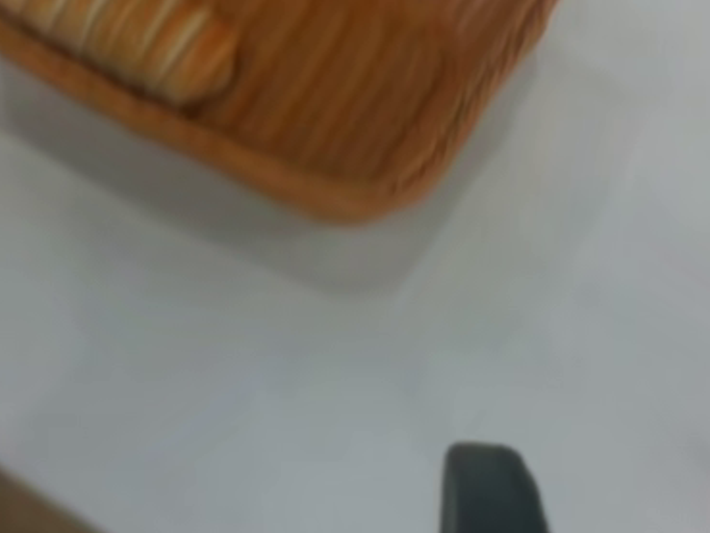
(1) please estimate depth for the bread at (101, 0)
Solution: 55.9 centimeters.
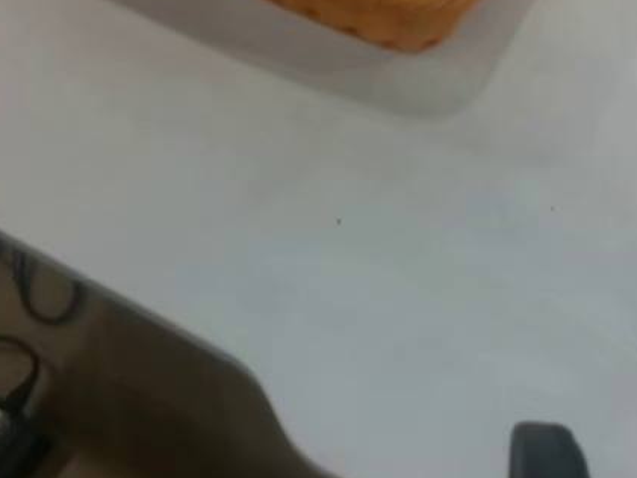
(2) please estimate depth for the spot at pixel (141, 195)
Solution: 46.8 centimeters.
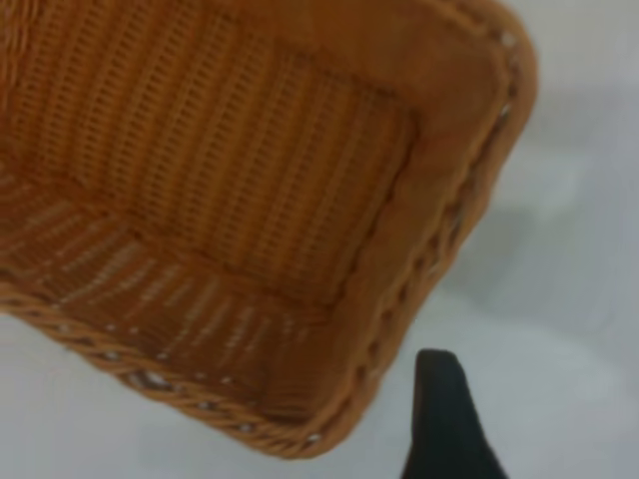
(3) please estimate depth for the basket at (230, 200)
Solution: 32.6 centimeters.
